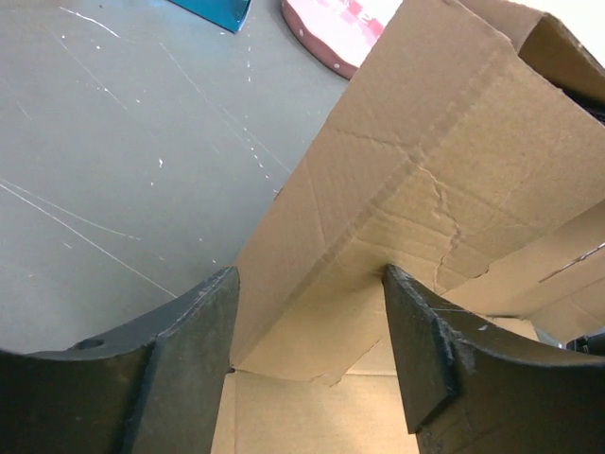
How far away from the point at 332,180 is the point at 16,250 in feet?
0.51

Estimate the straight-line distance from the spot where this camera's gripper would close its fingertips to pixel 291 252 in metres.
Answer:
0.01

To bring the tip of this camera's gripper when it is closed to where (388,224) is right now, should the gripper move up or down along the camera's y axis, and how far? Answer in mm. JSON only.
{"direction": "up", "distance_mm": 20}

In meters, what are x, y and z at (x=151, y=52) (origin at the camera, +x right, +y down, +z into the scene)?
(-0.125, -0.141, 0.295)

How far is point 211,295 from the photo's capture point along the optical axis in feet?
0.37

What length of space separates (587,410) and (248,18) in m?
0.45

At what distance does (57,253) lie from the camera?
0.607ft

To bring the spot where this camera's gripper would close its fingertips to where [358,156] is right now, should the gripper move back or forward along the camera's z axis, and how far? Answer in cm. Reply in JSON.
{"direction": "back", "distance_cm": 1.8}

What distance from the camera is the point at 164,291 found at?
0.672 ft

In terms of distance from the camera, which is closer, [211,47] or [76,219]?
[76,219]

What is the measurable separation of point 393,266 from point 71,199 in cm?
17.7

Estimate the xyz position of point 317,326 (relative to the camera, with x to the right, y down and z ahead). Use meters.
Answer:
(0.004, 0.046, 0.170)

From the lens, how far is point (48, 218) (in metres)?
0.19

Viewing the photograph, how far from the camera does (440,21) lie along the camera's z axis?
0.356 ft

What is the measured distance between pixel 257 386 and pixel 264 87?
26.7 centimetres

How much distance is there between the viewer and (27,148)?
0.20 m

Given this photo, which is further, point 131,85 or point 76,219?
point 131,85

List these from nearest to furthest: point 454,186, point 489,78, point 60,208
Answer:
point 489,78
point 454,186
point 60,208

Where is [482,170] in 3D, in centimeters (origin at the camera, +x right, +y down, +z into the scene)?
(5.5, -1.8, 11.4)

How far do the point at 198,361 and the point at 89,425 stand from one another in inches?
1.66

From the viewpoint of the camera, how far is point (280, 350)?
181mm

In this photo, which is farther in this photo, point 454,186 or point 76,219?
point 76,219

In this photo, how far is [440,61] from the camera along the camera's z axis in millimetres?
106

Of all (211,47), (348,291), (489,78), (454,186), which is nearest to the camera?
(489,78)

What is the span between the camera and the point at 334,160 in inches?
5.71

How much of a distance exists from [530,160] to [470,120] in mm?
30

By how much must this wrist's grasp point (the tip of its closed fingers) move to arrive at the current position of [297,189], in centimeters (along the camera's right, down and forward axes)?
(-0.6, -3.6, 1.8)
